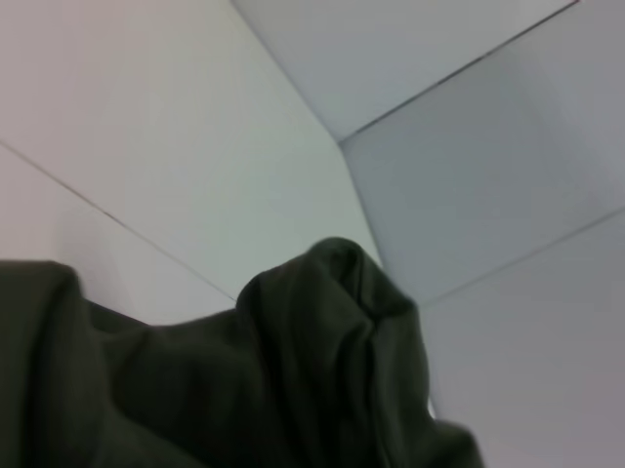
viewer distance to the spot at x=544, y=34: 37.3 inches
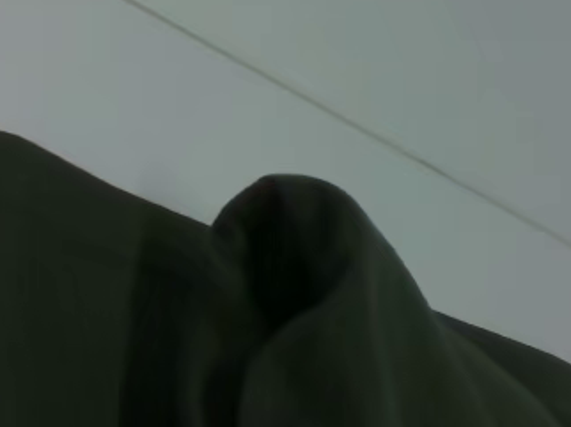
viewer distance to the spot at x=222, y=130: 12.2 inches
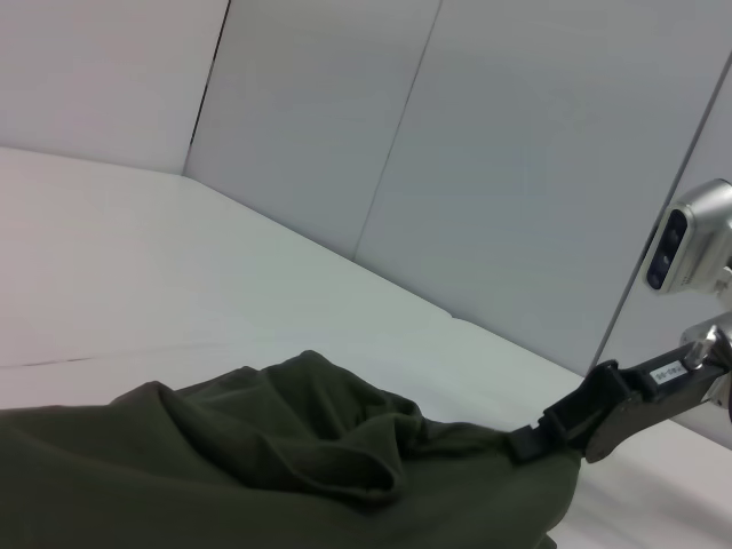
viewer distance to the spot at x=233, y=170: 45.4 inches
